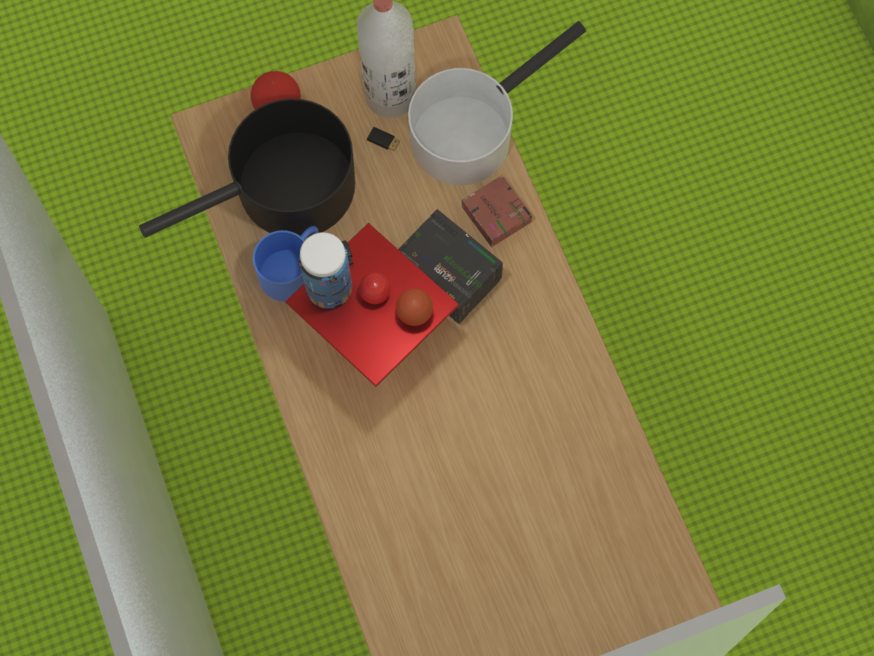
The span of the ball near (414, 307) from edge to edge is 0.06 meters.
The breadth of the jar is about 0.07 meters.
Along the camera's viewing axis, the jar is 2.38 meters out.
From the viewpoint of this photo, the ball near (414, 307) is 2.45 meters away.
